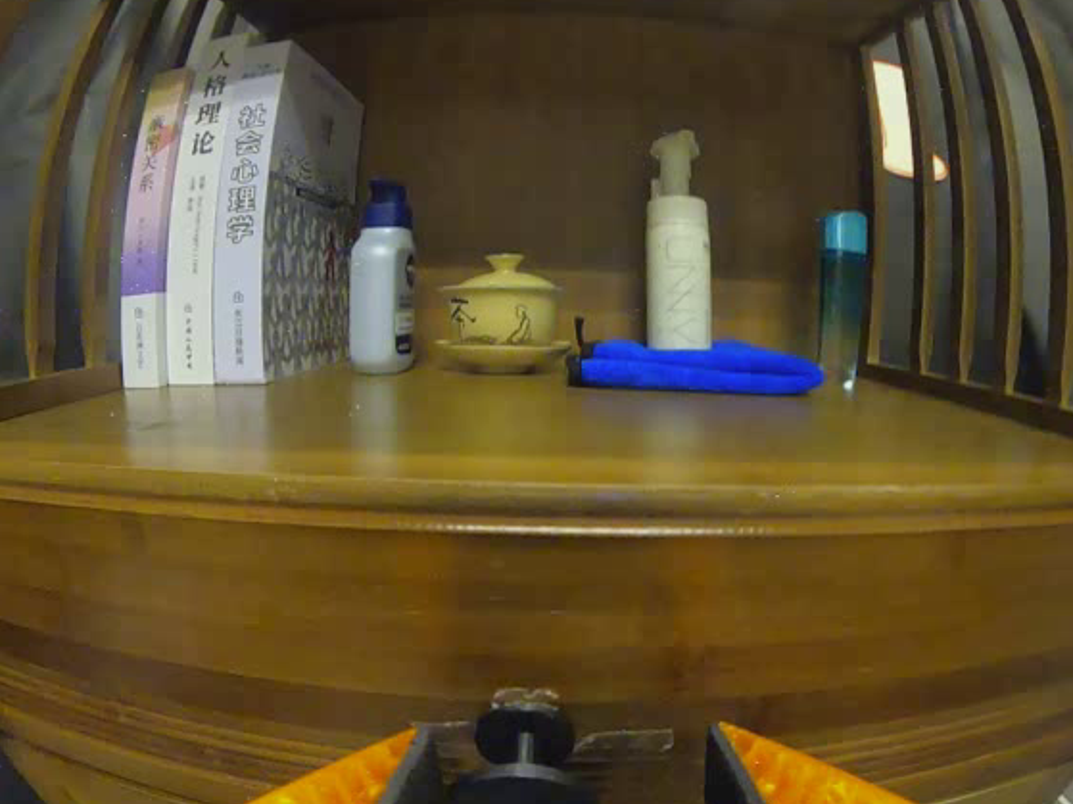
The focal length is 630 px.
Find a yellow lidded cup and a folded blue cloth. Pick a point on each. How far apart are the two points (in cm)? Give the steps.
Yellow lidded cup: at (501, 313), depth ≈ 41.1 cm
Folded blue cloth: at (695, 367), depth ≈ 37.5 cm
Offset across the image ≈ 13.2 cm
Depth offset = 41.1 − 37.5 = 3.6 cm
Total distance = √(offset across the image² + depth offset²) = √(13.2² + 3.6²) = 13.7 cm
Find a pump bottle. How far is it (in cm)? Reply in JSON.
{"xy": [678, 246], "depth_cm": 43.4}
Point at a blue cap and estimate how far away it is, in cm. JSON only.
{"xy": [386, 208], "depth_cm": 38.3}
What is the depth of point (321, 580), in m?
0.135
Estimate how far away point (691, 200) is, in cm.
42.9
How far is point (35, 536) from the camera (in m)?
0.130
